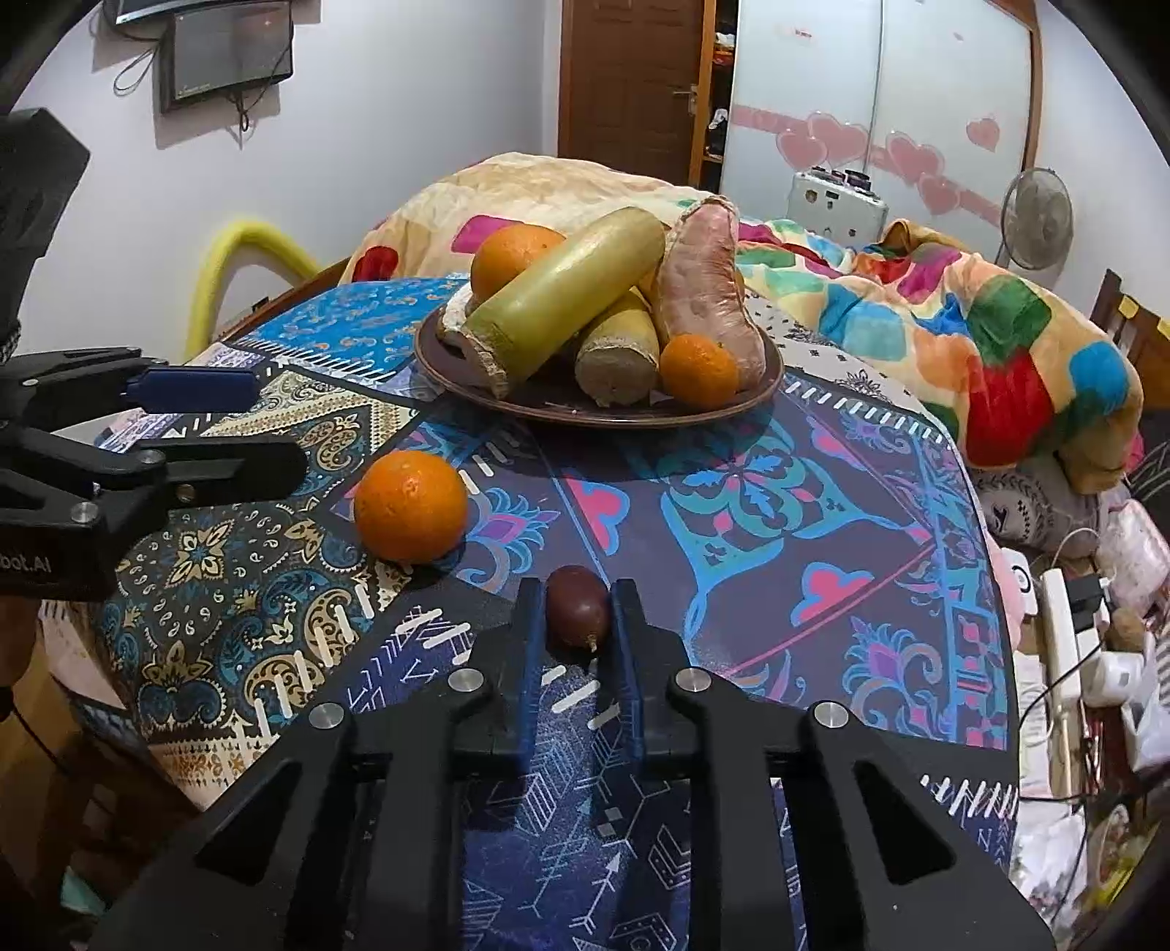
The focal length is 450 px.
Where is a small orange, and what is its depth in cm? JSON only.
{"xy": [408, 500], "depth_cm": 12.2}
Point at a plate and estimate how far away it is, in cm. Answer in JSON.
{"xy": [554, 391], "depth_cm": 19.9}
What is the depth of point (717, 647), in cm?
12.2
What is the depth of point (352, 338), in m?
0.263
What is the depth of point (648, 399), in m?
0.202
